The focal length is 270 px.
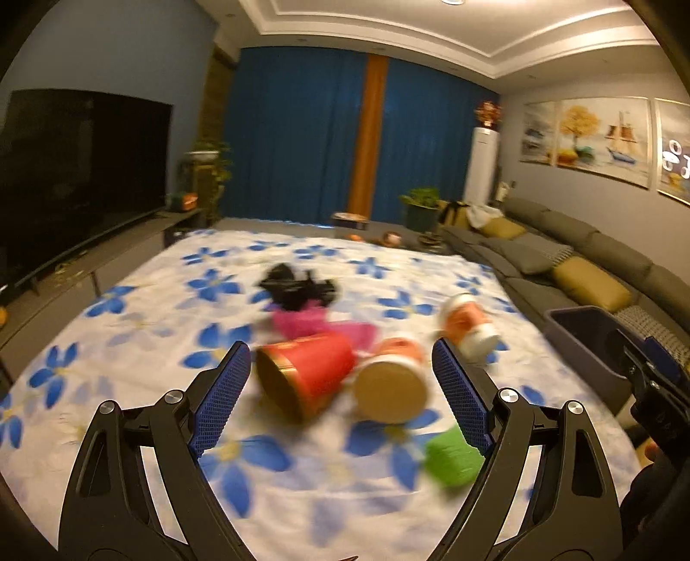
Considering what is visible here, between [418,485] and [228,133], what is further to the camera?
[228,133]

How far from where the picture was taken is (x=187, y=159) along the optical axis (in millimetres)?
1837

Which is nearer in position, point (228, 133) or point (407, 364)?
point (407, 364)

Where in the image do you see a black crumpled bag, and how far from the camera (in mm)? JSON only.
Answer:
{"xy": [298, 285], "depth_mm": 314}

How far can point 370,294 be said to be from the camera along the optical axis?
44.6 cm

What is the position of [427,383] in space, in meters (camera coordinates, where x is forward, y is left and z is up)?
(0.192, -0.068, -0.088)

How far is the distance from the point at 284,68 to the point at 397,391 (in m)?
3.632

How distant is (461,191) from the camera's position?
3.187 meters

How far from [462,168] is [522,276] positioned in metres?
2.164

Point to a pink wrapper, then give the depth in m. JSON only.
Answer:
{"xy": [311, 322], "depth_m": 0.271}

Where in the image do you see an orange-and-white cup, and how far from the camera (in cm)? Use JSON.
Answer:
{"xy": [390, 380], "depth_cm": 19.8}

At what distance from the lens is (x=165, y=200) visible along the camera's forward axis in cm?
163.2

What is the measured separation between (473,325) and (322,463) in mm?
238

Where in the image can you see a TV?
(82, 173)

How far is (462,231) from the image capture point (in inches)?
95.74

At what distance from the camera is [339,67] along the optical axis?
253.8cm

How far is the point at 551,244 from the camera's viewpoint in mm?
1639

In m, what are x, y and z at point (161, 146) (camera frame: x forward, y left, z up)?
(1.394, 1.302, 0.919)

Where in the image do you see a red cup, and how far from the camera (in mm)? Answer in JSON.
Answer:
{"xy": [308, 373], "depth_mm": 191}

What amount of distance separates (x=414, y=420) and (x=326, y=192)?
3.174 m

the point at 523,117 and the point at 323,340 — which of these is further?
the point at 523,117

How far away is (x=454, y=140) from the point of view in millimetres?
2922
